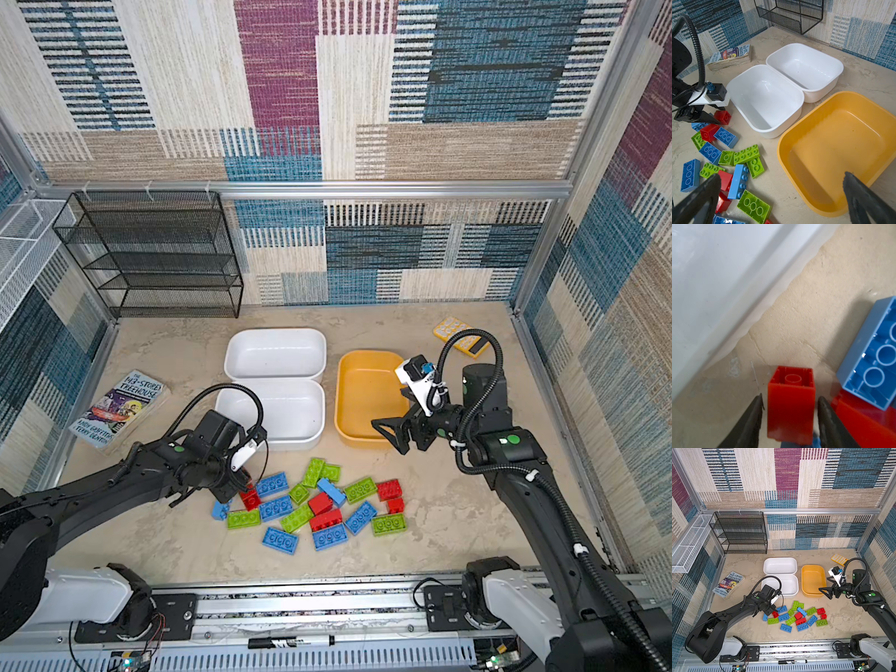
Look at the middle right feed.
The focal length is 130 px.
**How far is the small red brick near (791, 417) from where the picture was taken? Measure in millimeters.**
82

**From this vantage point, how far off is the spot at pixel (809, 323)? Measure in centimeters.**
10.5

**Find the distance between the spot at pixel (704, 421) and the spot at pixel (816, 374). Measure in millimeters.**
126

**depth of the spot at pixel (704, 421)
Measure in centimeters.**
13.7

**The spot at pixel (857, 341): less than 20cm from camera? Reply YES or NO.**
YES

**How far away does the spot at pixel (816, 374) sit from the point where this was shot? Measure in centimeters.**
11.0

